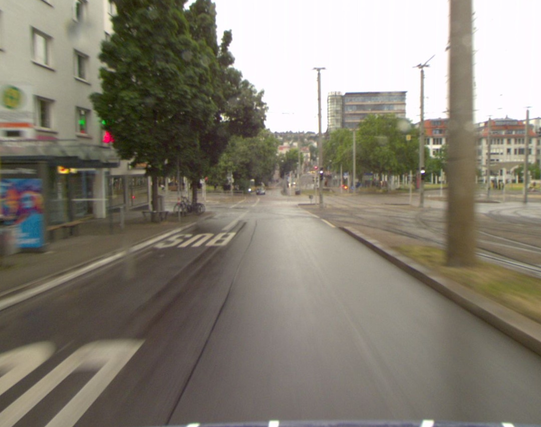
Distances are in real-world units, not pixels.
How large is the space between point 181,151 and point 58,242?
7.42 meters

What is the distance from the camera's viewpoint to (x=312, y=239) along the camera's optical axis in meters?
14.7

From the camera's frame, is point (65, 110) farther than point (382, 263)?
Yes

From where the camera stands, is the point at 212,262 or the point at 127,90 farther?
the point at 127,90

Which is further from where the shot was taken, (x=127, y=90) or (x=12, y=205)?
(x=127, y=90)

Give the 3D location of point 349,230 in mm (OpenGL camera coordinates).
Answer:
(2848, -559, -16324)

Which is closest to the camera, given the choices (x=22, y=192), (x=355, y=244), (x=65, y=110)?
(x=22, y=192)

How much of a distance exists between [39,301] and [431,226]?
15009 mm

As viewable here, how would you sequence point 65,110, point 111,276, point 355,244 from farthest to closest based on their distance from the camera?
point 65,110 → point 355,244 → point 111,276

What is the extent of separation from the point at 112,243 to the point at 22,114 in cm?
588

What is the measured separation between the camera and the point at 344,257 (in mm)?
10908

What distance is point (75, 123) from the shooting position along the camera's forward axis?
21087 mm

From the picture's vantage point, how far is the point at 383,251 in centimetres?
1074

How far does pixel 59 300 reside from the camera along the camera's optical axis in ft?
24.9

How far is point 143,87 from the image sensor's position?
59.7 ft

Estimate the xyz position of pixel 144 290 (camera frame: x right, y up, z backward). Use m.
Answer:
(-2.18, -1.32, -7.98)

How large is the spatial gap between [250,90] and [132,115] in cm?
1418

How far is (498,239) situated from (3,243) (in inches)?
509

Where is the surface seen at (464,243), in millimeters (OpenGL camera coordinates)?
(3162, -474, -7424)

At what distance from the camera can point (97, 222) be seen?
76.1 feet

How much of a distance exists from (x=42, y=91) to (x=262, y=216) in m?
13.8

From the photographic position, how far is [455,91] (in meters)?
7.24

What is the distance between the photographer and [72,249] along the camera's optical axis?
40.6ft
